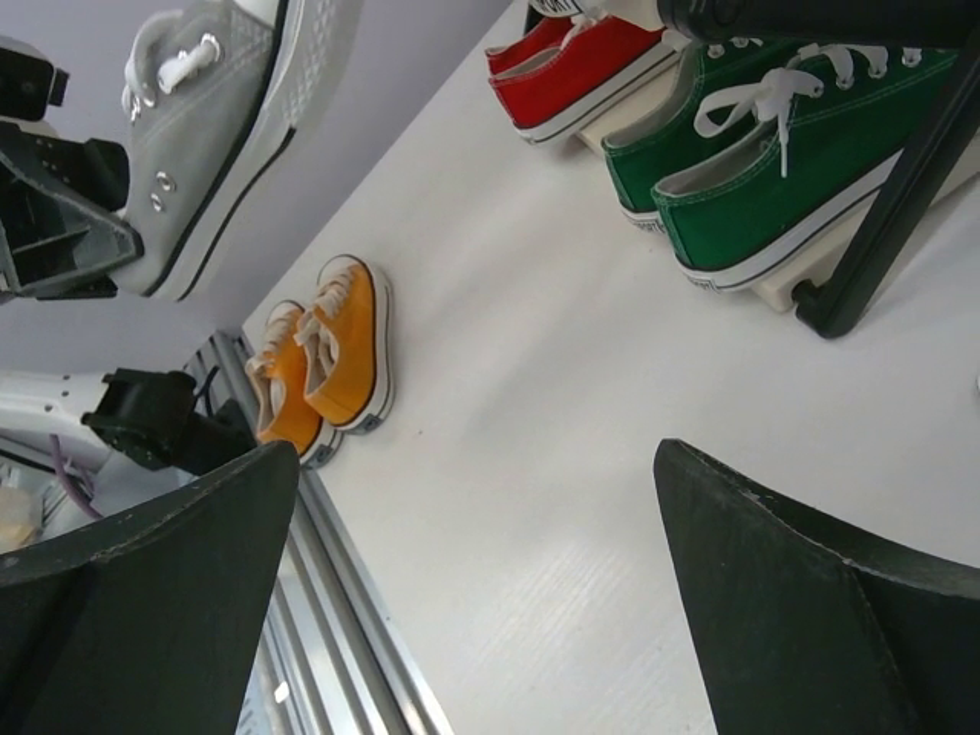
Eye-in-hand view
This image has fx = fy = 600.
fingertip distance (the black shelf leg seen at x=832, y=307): 268 mm
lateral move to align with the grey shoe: left by 101 mm
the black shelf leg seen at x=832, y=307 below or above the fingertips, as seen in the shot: above
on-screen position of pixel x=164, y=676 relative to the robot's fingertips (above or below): below
